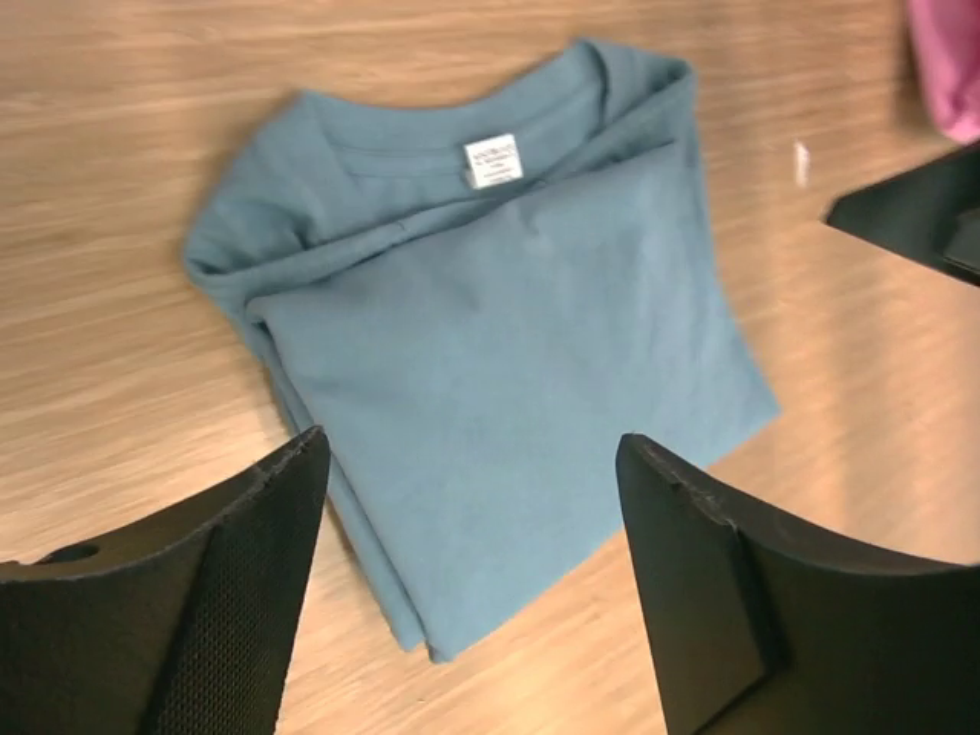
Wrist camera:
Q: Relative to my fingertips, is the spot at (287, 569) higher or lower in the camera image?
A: lower
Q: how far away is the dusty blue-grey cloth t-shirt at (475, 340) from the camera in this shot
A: 9.8in
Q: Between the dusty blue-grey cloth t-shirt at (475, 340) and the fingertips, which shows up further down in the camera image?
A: the fingertips
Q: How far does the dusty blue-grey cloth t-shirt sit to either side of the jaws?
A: 0.1in to the left
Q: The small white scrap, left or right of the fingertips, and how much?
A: 8.5in to the right
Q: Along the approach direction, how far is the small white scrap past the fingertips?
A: 11.3in
